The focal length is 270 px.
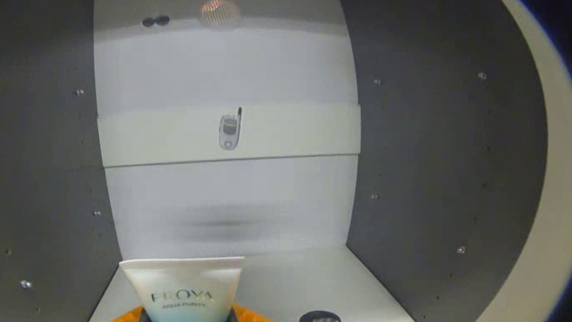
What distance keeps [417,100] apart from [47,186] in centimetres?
34.9

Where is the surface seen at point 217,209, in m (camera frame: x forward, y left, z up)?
(0.331, 0.084, -0.069)

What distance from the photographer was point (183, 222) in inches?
12.66

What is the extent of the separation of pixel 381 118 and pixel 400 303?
0.793ft

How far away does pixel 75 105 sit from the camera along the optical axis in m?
0.217

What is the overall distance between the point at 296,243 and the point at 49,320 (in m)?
0.322

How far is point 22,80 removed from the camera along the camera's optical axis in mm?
125

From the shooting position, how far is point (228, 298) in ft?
0.340

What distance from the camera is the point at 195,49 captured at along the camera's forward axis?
29.9 cm

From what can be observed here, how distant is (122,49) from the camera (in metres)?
0.271

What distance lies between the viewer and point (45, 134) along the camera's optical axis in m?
0.160

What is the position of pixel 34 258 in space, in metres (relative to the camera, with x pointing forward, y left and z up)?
(0.122, 0.174, -0.079)

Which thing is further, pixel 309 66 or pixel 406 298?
pixel 309 66

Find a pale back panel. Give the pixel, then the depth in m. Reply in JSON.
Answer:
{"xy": [228, 62], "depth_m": 0.311}

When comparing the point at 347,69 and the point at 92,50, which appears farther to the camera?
the point at 347,69

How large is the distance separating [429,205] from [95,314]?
362 mm

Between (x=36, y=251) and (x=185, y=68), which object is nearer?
(x=36, y=251)

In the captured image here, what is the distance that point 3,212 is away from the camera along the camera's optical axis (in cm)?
9.9

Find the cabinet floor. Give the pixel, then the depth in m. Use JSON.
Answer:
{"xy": [362, 297], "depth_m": 0.281}
